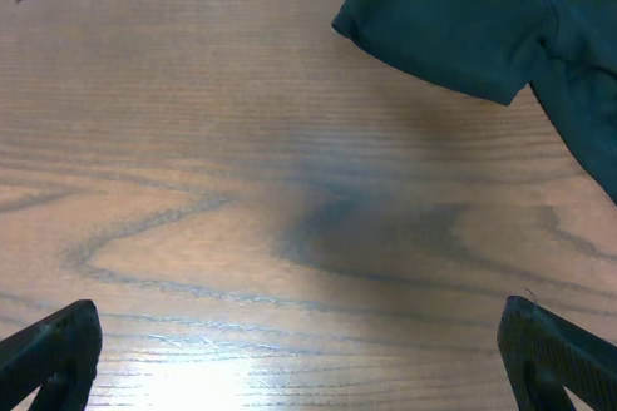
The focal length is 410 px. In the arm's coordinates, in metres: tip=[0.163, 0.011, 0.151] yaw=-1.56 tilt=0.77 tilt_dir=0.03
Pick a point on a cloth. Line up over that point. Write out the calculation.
Cloth: at (577, 26)
Going straight down, the gripper lands at: (301, 329)
Error right in the image ≈ 0.197 m
Error up in the image ≈ 0.206 m
Image right, in the arm's axes = (cos(yaw), sin(yaw)) = (cos(-1.56), sin(-1.56)) = (0.011, -1.000)
Image up, in the arm's axes = (-sin(yaw), cos(yaw)) = (1.000, 0.011)
Move = error right × image right + error up × image up = 0.197 × (0.011, -1.000) + 0.206 × (1.000, 0.011) = (0.208, -0.195) m
Target = tip + move = (0.163, 0.011) + (0.208, -0.195) = (0.371, -0.184) m
Length of the move = √(0.208² + (-0.195)²) = 0.285 m
Lined up before the move (within 0.02 m)? 0.285 ≥ 0.02, so no
